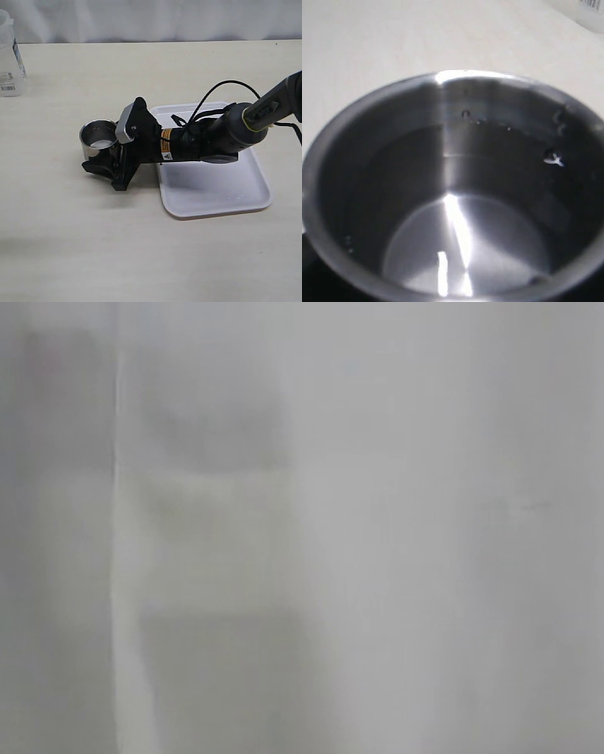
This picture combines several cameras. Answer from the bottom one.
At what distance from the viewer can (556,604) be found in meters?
0.58

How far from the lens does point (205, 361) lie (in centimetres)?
51.8

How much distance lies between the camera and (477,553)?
0.56 metres

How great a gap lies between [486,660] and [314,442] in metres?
0.15

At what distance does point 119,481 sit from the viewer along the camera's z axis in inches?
21.09

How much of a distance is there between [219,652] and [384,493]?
0.11 metres

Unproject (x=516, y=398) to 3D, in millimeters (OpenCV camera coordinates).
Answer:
(103, -62, 538)

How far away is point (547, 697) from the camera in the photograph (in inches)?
23.41

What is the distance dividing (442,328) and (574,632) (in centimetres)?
17.5

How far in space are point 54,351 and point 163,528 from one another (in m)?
0.10

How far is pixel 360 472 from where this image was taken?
543 millimetres

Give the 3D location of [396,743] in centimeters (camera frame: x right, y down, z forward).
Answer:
(4.9, 11.1, 59.8)

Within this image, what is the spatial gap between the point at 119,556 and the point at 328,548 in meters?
0.10

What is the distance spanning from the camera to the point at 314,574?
1.831 ft

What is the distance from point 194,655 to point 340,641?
71 mm

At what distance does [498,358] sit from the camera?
20.87 inches

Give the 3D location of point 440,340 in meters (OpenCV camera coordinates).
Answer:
(0.064, -0.088, 0.525)

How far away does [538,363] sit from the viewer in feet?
1.75
